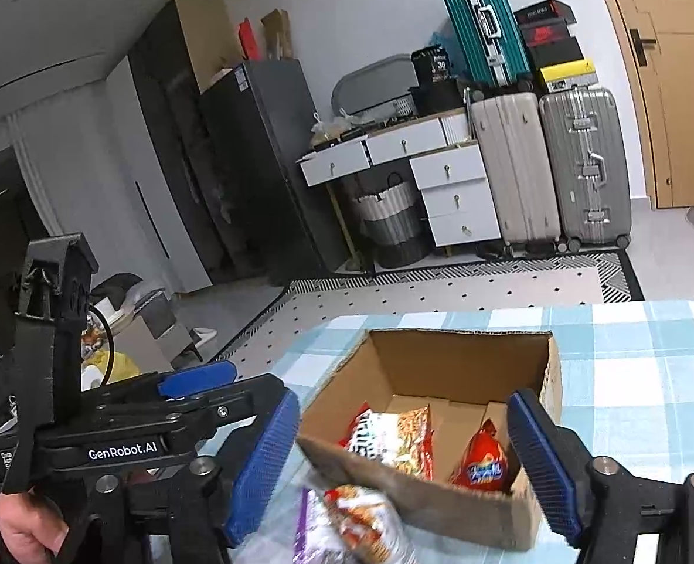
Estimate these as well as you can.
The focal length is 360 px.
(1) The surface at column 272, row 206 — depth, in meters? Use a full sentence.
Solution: From where the picture was taken, the surface at column 272, row 206 is about 2.44 m away.
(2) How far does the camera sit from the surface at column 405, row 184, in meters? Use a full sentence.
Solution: The distance from the camera to the surface at column 405, row 184 is 2.06 m.
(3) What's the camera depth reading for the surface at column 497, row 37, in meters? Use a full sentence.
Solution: The depth of the surface at column 497, row 37 is 1.34 m.
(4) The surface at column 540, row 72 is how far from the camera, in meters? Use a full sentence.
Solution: In this image, the depth of the surface at column 540, row 72 is roughly 1.37 m.
